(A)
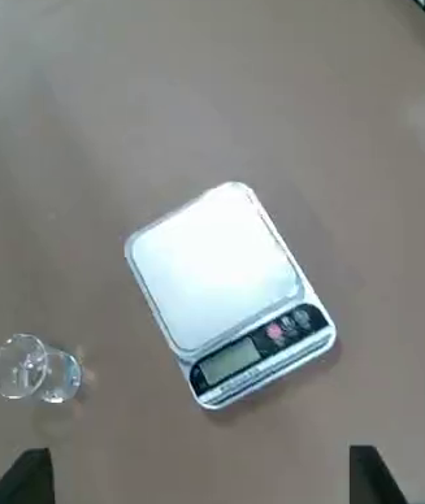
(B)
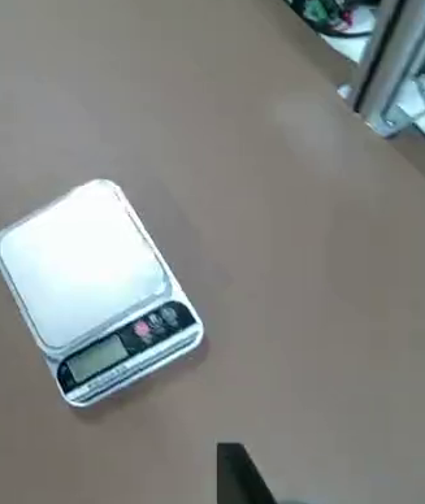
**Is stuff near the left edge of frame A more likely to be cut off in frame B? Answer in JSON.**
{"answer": "yes"}

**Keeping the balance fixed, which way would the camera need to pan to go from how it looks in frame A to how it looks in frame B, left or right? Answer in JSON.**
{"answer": "right"}

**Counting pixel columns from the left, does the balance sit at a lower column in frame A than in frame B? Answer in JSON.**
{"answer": "no"}

